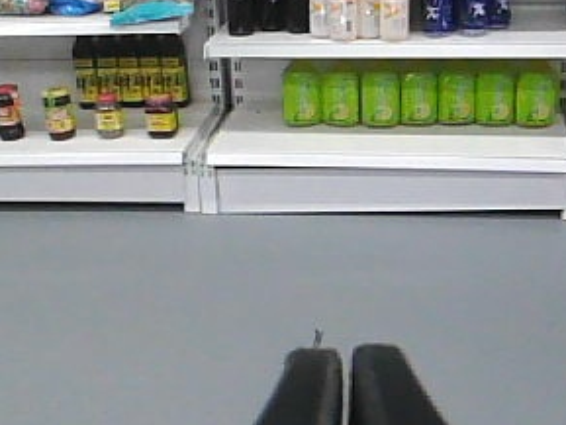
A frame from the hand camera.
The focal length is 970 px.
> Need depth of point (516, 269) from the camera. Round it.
about 81 inches
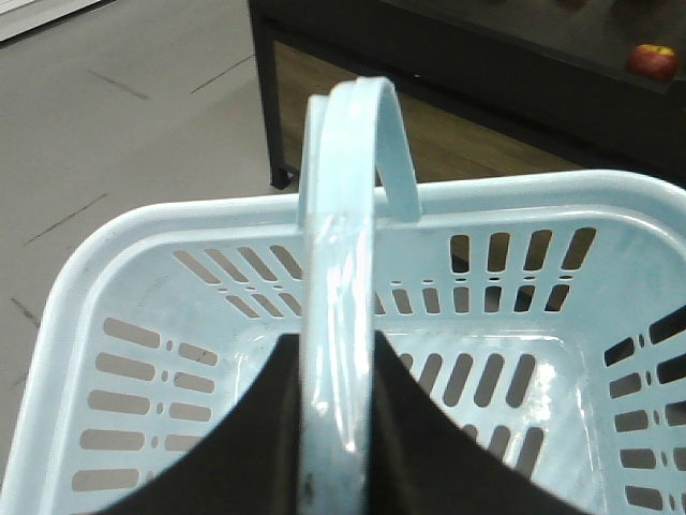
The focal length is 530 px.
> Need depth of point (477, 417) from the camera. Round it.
about 13 inches
